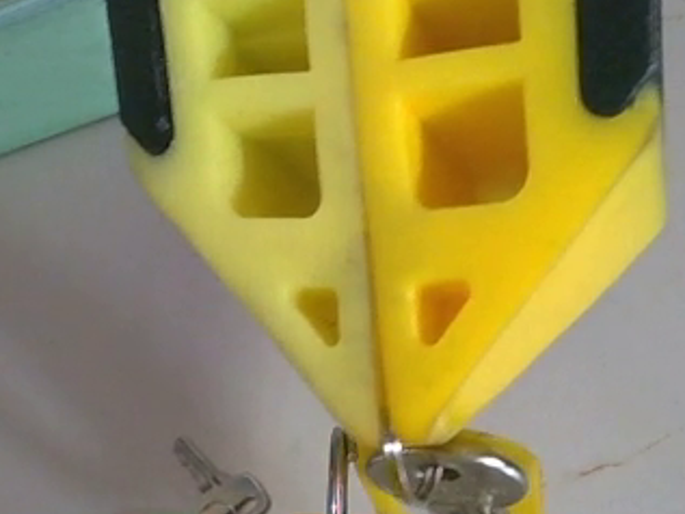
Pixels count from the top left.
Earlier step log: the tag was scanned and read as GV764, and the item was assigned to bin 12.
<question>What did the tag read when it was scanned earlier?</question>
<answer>The tag read GV764.</answer>
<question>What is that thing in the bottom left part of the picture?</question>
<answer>It is a small silver metal key.</answer>
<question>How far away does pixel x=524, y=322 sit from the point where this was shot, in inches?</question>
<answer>About 3.0 in from the camera.</answer>
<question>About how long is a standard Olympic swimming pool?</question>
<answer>50 metres</answer>
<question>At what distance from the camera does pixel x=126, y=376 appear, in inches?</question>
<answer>Close to 14.4 in.</answer>
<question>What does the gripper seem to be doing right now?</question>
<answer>It seems to be gripping or handling a metal piece with a yellow part at its fingertips.</answer>
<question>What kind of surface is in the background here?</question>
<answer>A plain, light greyish surface</answer>
